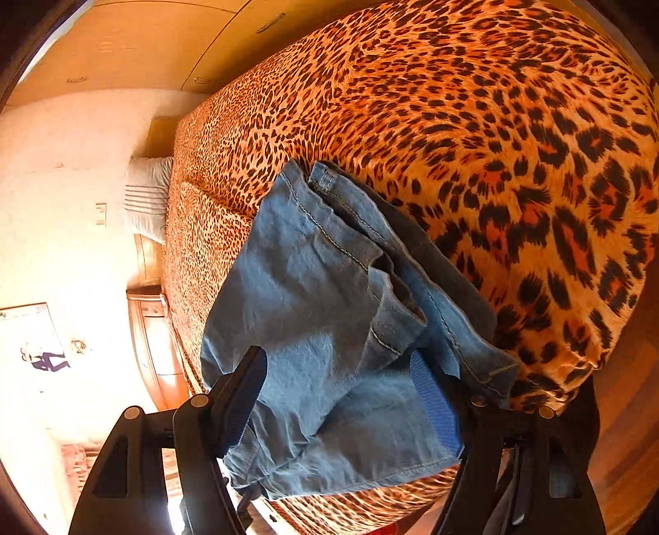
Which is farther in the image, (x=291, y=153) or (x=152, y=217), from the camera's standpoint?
(x=152, y=217)

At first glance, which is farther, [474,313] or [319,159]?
[319,159]

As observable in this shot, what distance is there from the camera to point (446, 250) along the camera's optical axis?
0.154 m

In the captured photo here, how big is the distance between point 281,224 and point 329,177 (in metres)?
0.082

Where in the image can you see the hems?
(474, 350)

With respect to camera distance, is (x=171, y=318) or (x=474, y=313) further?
(x=171, y=318)

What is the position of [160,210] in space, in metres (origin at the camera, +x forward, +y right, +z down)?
(1.122, -0.961, -0.393)

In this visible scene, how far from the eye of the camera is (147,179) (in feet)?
3.352

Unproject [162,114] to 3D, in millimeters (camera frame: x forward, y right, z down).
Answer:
(989, -1012, -981)

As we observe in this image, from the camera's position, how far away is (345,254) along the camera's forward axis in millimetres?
205

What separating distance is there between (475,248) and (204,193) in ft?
1.907

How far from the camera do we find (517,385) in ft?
0.399

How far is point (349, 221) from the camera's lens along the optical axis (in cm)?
19.9

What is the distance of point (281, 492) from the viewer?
1.006 ft

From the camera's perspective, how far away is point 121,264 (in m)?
1.319

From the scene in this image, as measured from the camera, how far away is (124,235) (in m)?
1.244

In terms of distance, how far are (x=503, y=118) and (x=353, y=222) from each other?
0.138 m

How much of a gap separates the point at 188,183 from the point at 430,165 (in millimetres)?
765
